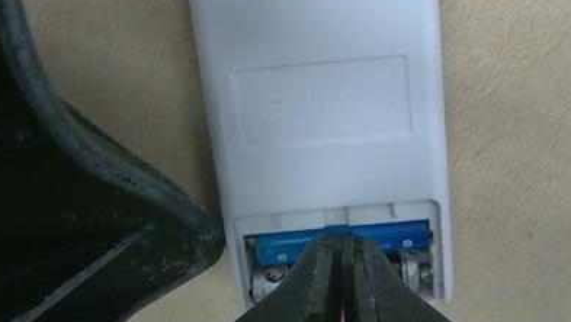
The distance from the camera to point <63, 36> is 159 millimeters.
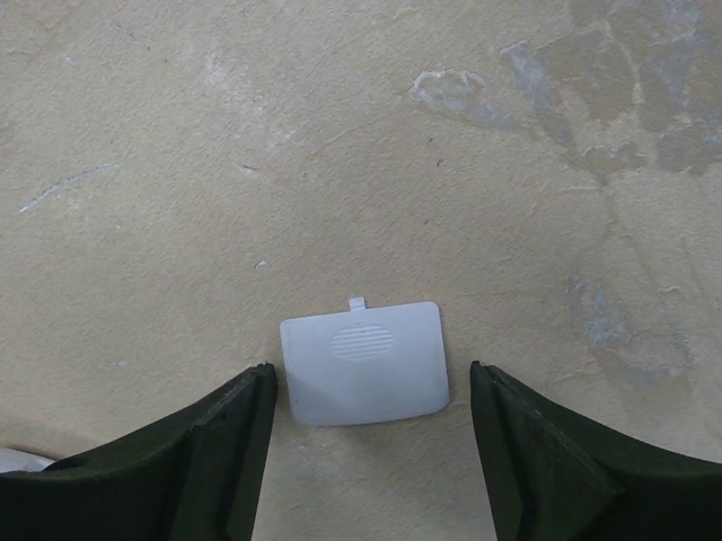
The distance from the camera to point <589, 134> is 140 millimeters.
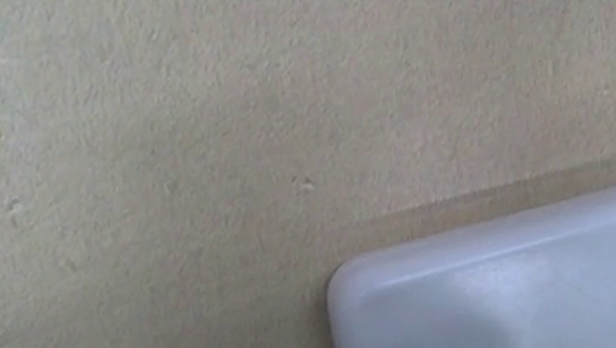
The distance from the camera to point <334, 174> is 158 millimeters.
